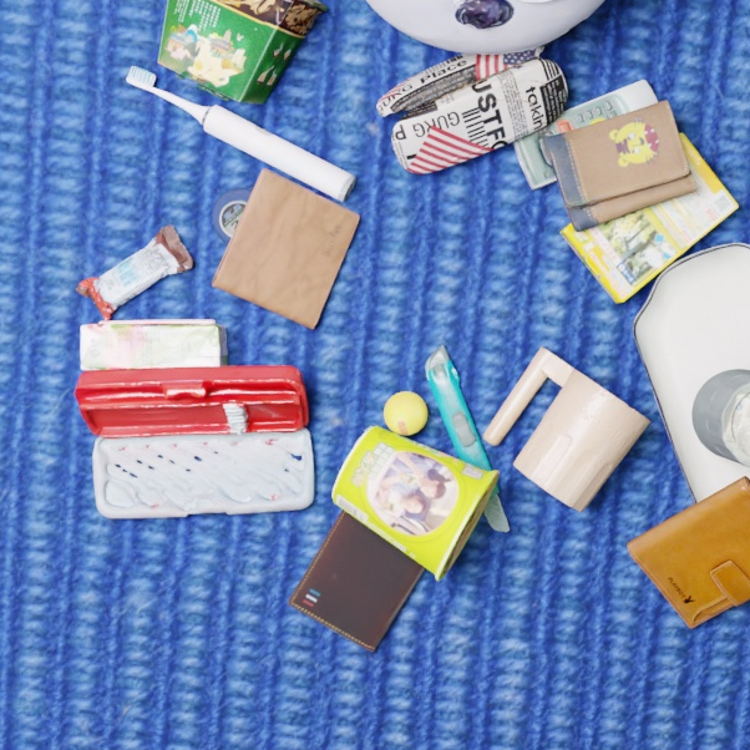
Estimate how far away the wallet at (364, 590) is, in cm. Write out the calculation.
Edge pixels: (380, 536), (326, 627)
Real span ~ 9.8 cm
Span in pixels = sqrt((380 - 326)**2 + (627 - 536)**2) = 106 px
Focal length ~ 1140 px
Depth = focal length * real span / span in pixels = 1140 * 9.8 / 106 = 105.4 cm
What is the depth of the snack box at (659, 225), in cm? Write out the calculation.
Edge pixels: (589, 270), (713, 172)
Real span ~ 14.5 cm
Span in pixels = sqrt((713 - 589)**2 + (270 - 172)**2) = 158 px
Depth = focal length * real span / span in pixels = 1140 * 14.5 / 158 = 104.6 cm
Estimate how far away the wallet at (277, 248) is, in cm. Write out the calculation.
Edge pixels: (313, 192), (262, 307)
Real span ~ 11.4 cm
Span in pixels = sqrt((313 - 262)**2 + (307 - 192)**2) = 126 px
Depth = focal length * real span / span in pixels = 1140 * 11.4 / 126 = 103.1 cm
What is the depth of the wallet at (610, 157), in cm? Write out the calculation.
Edge pixels: (559, 184), (681, 146)
Real span ~ 11.3 cm
Span in pixels = sqrt((681 - 559)**2 + (184 - 146)**2) = 128 px
Depth = focal length * real span / span in pixels = 1140 * 11.3 / 128 = 100.6 cm
